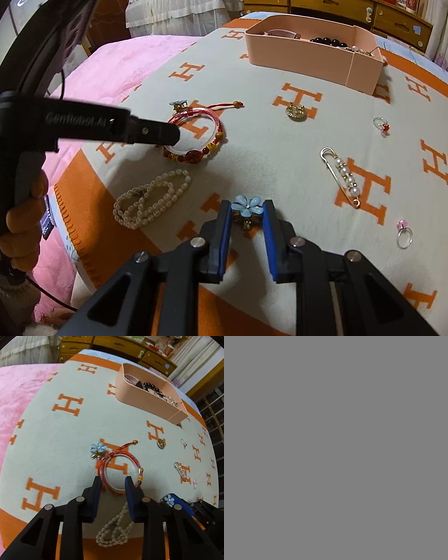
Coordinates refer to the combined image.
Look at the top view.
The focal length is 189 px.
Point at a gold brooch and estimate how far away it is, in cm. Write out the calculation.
Pixel: (297, 112)
Endpoints: (285, 109), (305, 114)
Apparent size = sqrt((305 - 285)**2 + (114 - 109)**2) = 21 px
Real size ~ 2.0 cm
Distance = focal length * real size / apparent size = 189 * 2.0 / 21 = 18.0 cm
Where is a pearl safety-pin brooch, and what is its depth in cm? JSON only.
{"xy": [344, 176], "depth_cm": 13.2}
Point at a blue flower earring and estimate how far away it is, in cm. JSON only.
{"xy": [246, 206], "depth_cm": 12.3}
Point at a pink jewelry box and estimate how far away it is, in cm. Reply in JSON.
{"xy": [310, 55], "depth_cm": 18.8}
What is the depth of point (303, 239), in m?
0.080
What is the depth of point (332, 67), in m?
0.185
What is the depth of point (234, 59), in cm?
25.4
